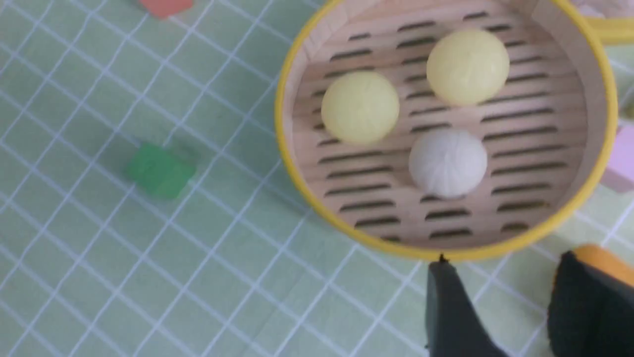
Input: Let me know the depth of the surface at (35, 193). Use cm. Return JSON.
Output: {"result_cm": 48}
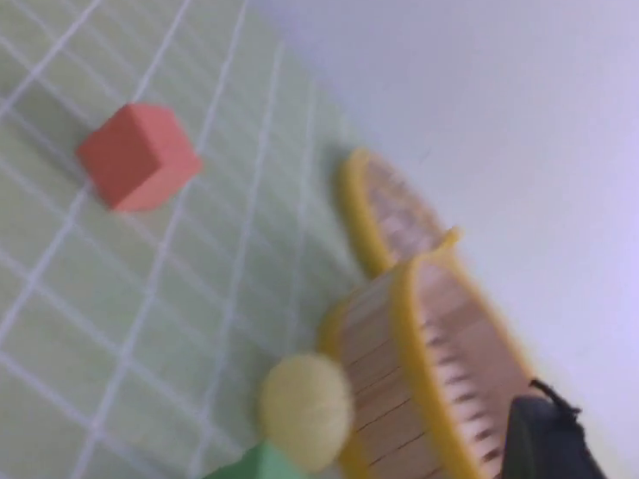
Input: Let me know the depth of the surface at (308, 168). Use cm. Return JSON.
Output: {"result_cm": 60}
